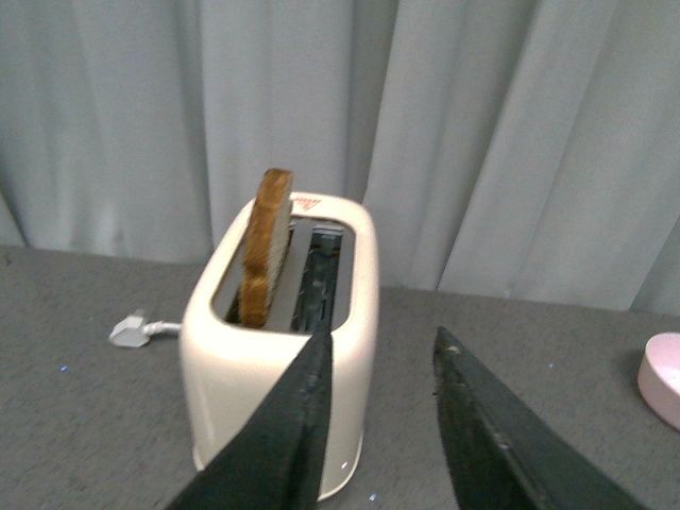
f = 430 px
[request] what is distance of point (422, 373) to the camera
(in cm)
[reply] About 45.1 centimetres
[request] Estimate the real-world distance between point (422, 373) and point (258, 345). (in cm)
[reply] About 25.5 centimetres
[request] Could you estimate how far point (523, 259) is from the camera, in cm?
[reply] About 54.5 centimetres
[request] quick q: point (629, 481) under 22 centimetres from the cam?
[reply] No
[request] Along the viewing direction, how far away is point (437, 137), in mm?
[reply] About 472 millimetres
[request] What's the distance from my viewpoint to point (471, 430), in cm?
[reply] About 7.2 centimetres
